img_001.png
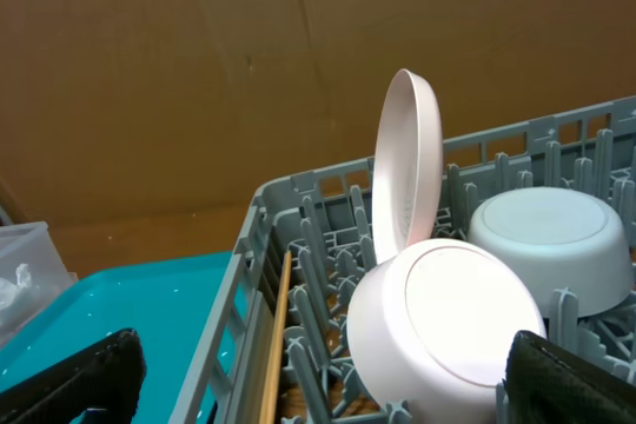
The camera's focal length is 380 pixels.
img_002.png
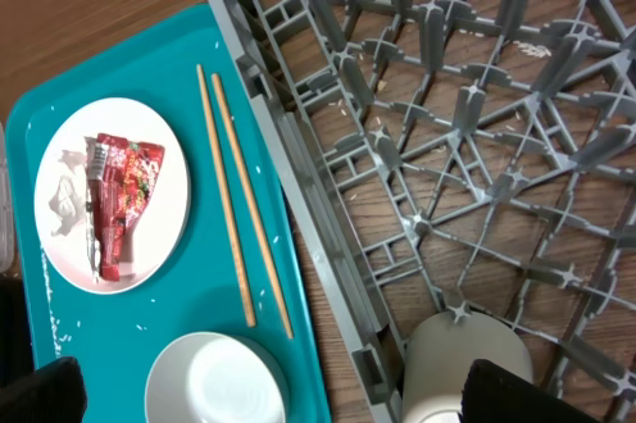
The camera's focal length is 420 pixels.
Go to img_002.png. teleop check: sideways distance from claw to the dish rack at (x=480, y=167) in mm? Right by 141 millimetres.
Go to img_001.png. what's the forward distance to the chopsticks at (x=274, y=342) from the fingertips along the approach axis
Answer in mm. Approximately 184 millimetres.
